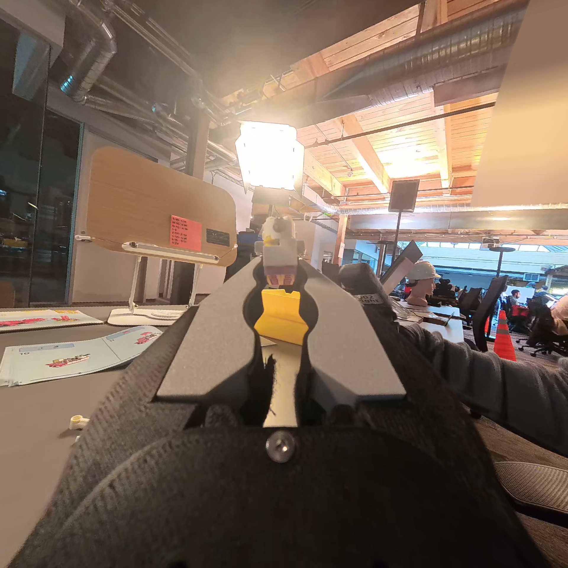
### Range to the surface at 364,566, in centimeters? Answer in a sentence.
The surface at 364,566 lies at roughly 3.7 cm from the camera.

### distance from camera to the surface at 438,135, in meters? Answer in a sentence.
In this image, the depth of the surface at 438,135 is roughly 3.450 m.

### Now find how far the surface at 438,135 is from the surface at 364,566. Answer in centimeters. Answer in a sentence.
distance from the surface at 364,566 to the surface at 438,135 is roughly 462.4 cm

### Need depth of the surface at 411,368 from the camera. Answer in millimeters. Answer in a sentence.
The depth of the surface at 411,368 is 71 mm.

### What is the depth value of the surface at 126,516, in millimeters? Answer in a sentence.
The surface at 126,516 appears at a camera distance of 41 mm.

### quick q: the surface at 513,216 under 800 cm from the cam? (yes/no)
Yes.

